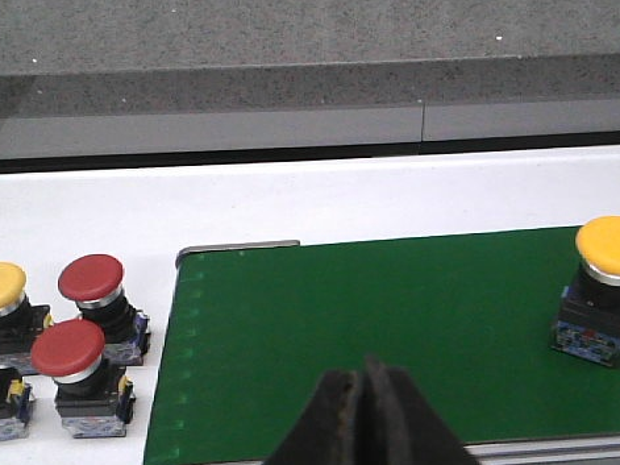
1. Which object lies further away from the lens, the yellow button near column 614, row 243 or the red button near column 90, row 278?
red button
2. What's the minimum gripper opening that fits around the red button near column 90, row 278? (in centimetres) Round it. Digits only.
4
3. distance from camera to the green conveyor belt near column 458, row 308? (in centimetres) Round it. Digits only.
38
